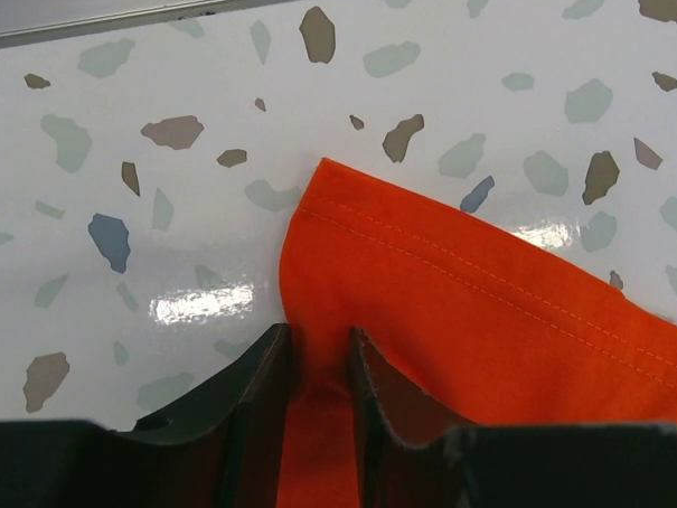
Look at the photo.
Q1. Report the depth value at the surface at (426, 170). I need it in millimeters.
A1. 155 millimeters

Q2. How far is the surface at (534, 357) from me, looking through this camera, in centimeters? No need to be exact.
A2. 15 centimeters

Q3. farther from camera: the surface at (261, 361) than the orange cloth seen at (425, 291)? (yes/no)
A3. no

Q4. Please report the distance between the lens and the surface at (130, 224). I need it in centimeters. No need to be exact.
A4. 15 centimeters

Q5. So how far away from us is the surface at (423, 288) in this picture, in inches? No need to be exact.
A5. 6 inches

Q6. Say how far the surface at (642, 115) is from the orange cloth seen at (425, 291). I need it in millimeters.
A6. 104 millimeters

